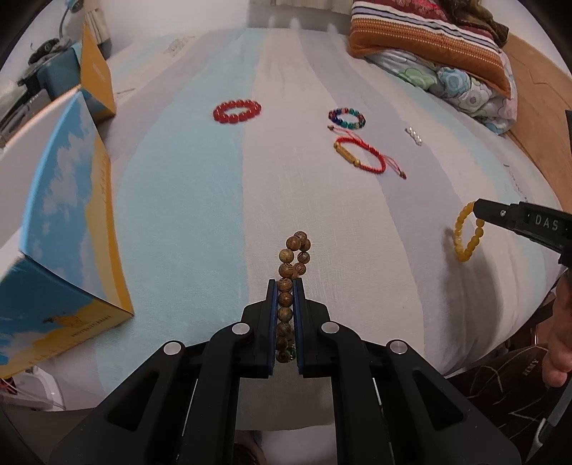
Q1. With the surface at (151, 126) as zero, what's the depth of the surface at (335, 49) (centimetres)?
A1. 36.7 centimetres

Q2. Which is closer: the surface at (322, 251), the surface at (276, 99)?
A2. The surface at (322, 251)

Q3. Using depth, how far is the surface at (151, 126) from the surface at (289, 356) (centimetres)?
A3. 34.9 centimetres

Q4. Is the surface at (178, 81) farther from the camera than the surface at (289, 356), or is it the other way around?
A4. The surface at (178, 81)

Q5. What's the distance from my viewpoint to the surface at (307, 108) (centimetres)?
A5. 31.0 centimetres

